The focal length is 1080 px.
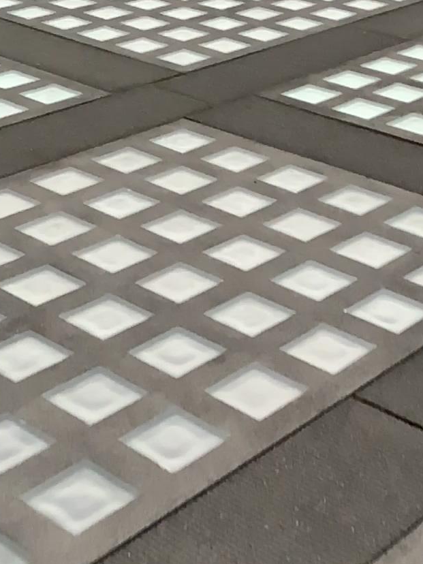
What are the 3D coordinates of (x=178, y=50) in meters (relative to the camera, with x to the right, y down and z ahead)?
(-0.15, -1.06, 5.11)

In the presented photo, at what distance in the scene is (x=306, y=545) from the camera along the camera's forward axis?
81.3 inches

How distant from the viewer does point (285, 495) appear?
87.2 inches

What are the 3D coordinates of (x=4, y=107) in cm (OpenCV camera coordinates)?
(-82, -69, 447)

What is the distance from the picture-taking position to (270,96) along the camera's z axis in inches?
179

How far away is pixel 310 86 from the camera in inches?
183

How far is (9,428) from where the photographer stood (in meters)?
2.47

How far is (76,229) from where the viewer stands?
3.42 meters

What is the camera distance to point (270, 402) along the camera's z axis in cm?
252

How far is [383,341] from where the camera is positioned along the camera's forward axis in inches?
108

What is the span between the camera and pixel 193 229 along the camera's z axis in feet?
11.2
